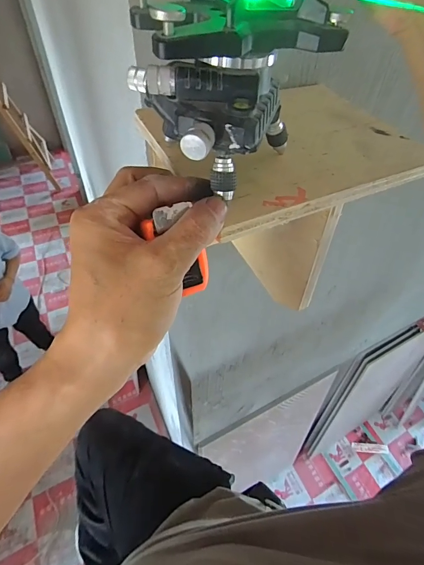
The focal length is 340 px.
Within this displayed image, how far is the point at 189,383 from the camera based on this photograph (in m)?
0.834

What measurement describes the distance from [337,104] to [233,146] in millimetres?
231

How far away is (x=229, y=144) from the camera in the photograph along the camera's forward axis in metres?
0.183

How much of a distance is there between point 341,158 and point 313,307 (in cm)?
60.4

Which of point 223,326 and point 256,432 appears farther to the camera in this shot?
point 256,432

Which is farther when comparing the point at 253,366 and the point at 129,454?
the point at 253,366

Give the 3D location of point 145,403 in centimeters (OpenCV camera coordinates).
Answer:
(-40.9, 75.2, 231.7)

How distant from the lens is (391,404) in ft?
7.076

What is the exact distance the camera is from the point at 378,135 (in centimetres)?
29.9

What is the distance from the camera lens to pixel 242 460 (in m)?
1.439

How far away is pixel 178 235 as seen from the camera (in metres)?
0.194

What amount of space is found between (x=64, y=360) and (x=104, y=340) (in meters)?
0.026

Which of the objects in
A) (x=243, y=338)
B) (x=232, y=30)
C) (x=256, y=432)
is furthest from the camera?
(x=256, y=432)

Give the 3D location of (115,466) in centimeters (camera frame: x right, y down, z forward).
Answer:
(-17.3, 33.6, 69.6)

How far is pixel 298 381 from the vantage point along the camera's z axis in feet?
3.933

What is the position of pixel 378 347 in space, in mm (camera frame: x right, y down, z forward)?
(690, 265, 1390)

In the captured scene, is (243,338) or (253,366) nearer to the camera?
(243,338)

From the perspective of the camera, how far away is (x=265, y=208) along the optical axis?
22.9 centimetres

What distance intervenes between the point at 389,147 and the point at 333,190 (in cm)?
9.7

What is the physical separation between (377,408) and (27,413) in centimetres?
255.1

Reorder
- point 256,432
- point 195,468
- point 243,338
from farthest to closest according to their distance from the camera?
point 256,432 > point 243,338 > point 195,468

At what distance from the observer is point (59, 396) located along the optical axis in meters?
0.197

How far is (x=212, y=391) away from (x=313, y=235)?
70.4cm
